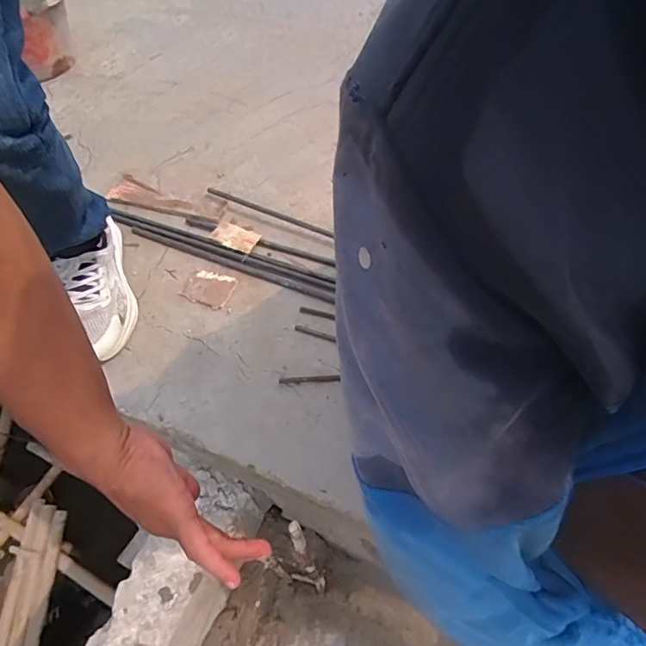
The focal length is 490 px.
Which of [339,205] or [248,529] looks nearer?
[339,205]

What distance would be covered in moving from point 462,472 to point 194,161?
0.88m

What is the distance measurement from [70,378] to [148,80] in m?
1.01

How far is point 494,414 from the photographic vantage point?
193 millimetres

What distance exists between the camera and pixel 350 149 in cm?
17.7

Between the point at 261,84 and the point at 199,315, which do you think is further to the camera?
the point at 261,84

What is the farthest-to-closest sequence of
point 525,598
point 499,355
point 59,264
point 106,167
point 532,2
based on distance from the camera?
point 106,167 > point 59,264 > point 525,598 > point 499,355 > point 532,2

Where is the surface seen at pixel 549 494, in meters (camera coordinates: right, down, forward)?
(0.094, 0.071, 0.204)

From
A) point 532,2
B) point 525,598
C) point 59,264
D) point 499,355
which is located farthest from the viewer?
point 59,264

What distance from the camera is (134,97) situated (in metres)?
1.07

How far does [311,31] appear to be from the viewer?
1223mm

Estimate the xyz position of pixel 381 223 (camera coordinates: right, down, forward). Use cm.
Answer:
(2.0, -3.4, 16.7)

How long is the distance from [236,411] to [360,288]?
1.657 feet

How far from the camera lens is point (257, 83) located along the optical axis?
1084 mm

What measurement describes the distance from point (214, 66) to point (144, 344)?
0.75 m

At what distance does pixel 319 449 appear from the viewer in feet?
2.06

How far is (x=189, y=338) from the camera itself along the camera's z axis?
2.388 ft

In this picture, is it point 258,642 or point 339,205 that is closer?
point 339,205

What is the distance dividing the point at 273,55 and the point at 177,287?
0.69 metres

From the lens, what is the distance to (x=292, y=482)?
601mm

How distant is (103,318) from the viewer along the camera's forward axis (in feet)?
2.30

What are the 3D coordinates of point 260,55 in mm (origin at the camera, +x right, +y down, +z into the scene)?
(-147, -629, 1155)

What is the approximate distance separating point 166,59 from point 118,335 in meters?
0.77
